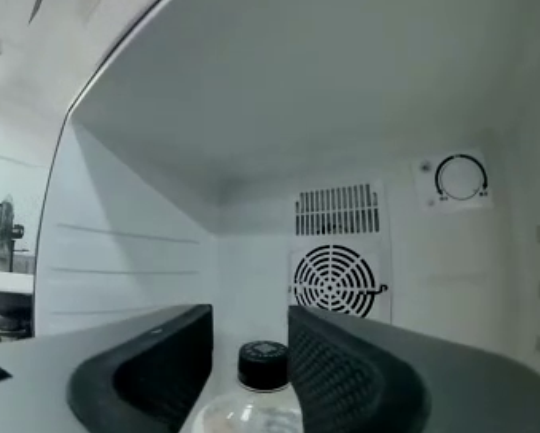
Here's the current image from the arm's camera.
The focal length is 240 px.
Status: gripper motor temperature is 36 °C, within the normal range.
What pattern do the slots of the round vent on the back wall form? The slots form a pattern of concentric rings divided by spokes.
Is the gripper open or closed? The gripper is open, with a gap between its two fingers.
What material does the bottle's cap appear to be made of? The cap appears to be made of plastic.
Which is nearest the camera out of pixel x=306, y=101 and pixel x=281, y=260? pixel x=306, y=101
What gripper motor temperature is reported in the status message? 36 °C
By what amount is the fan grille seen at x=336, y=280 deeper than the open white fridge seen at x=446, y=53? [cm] 12.8 centimetres
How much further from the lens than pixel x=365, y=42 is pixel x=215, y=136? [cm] 10.1 centimetres
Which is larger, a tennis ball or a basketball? A basketball is larger than a tennis ball.
